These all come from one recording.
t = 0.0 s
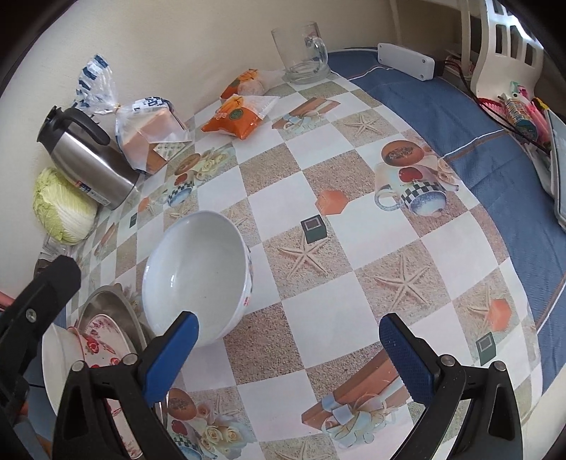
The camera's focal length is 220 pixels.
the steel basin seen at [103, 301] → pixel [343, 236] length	29.8 centimetres
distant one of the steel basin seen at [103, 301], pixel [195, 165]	Pixel [195, 165]
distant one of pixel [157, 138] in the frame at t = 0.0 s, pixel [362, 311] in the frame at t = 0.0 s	Pixel [157, 138] in the frame at t = 0.0 s
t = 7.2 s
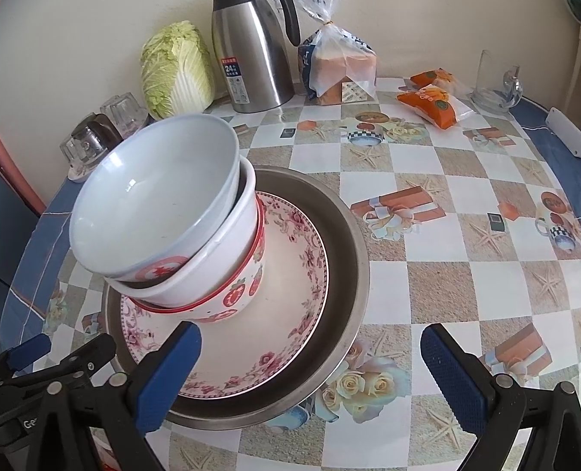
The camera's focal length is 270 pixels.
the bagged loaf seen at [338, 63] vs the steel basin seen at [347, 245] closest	The steel basin
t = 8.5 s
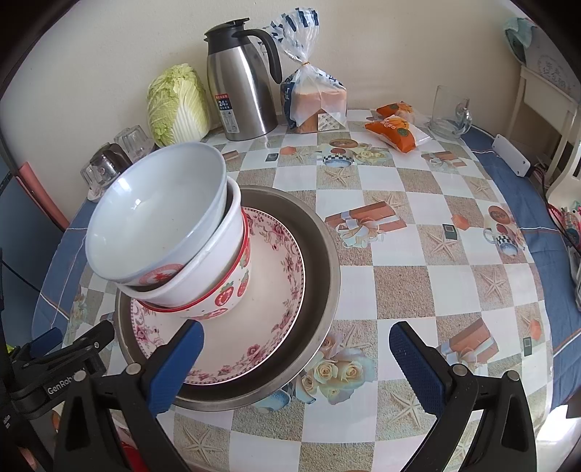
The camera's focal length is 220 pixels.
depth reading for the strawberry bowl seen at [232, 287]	15.4 centimetres
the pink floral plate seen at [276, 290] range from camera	20.2 centimetres
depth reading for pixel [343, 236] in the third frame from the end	18.9 centimetres
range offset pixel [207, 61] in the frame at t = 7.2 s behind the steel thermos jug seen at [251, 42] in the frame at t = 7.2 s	6.4 centimetres
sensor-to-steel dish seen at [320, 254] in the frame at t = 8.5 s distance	18.9 centimetres
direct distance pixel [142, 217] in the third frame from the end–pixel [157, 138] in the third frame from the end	13.6 centimetres
